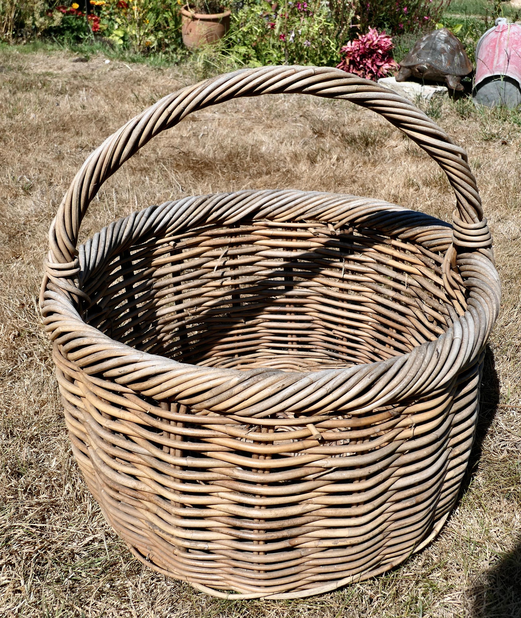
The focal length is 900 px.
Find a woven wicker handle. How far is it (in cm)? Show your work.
Location: (251, 88)
Opposite edges: (84, 162), (443, 131)
Size in the image = sqrt((443 - 84)^2 + (162 - 131)^2) = 360 px
Real size: about 44.0 cm
Depth = focal length * real size / size in the image = 900 * 44.0 / 360 = 110.0 cm
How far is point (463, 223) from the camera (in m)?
1.188
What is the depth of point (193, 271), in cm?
152.2
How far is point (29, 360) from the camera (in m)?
1.535
